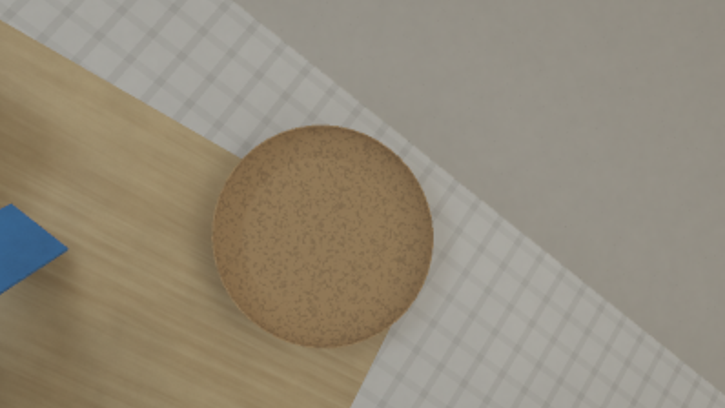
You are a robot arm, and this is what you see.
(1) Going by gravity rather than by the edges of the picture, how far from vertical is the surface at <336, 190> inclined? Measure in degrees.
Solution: 90
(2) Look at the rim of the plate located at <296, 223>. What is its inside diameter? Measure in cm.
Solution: 15
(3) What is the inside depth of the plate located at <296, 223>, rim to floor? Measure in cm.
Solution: 2
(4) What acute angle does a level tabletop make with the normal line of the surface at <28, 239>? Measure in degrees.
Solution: 47
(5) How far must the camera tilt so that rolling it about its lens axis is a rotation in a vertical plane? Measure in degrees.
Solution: 74
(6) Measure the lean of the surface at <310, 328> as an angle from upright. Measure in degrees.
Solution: 55
